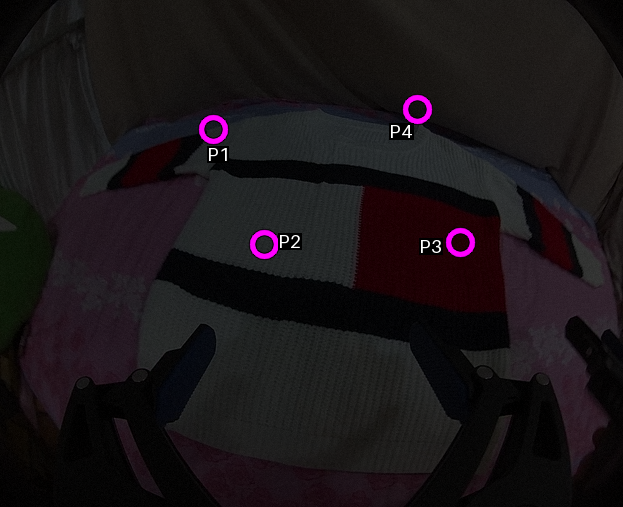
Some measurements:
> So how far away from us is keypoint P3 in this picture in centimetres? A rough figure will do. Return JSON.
{"estimate_cm": 27}
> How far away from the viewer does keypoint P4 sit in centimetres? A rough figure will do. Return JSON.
{"estimate_cm": 43}
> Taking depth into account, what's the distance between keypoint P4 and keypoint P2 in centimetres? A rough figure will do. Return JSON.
{"estimate_cm": 46}
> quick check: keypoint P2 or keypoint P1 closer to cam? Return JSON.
{"estimate": "keypoint P2"}
